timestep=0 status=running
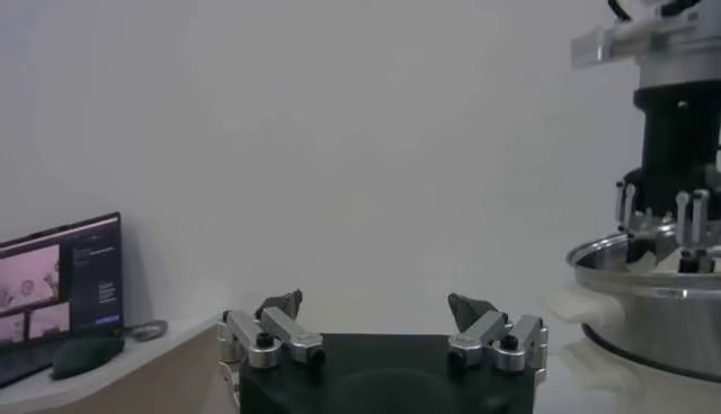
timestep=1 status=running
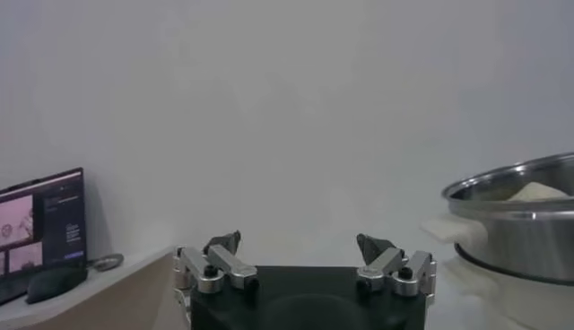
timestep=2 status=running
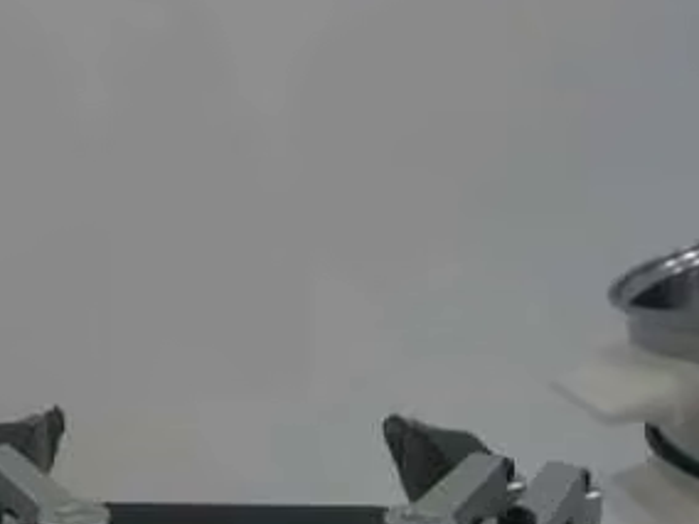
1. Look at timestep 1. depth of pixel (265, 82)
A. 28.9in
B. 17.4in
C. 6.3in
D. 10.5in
A
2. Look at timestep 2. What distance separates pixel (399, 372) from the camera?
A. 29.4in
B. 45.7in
A
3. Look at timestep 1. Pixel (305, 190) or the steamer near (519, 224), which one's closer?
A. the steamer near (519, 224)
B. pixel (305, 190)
A
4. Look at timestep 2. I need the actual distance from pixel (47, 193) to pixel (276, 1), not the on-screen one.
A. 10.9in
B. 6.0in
A
